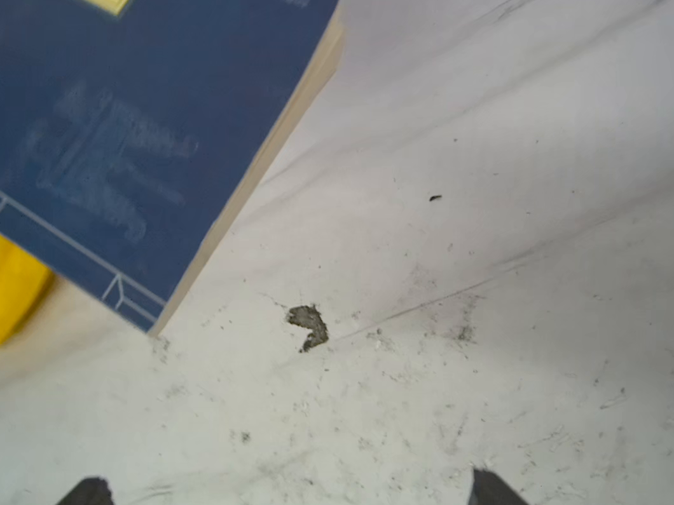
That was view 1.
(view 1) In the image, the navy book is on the left.
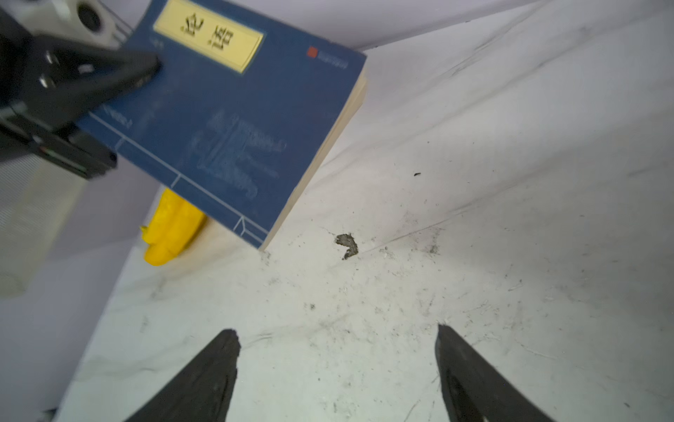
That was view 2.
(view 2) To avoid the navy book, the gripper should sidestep right.
